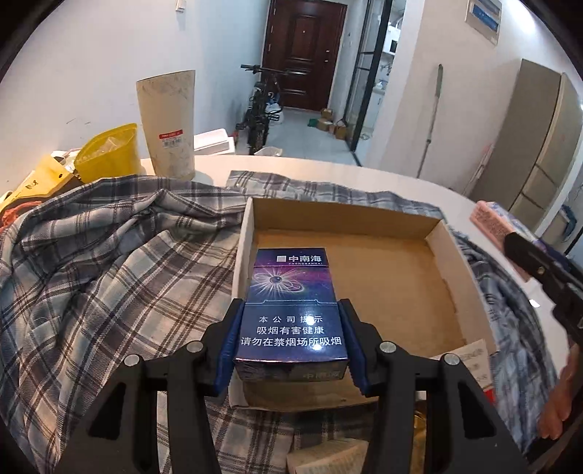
point (369, 70) observed depth: 1.696 m
depth order point (209, 110) vs point (198, 335) - farther: point (209, 110)
line length point (308, 68) to point (209, 110): 2.564 m
point (439, 375) z-depth: 0.059 m
